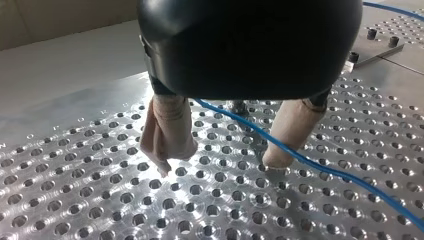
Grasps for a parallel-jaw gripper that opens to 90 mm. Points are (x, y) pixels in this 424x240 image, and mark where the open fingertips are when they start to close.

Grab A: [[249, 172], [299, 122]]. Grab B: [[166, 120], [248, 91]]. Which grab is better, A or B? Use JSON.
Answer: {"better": "A", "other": "off_balance"}

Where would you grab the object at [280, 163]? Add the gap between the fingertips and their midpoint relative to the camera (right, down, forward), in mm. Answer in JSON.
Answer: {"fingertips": [[230, 149], [345, 150]], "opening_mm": 65, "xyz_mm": [41, 12, 173]}

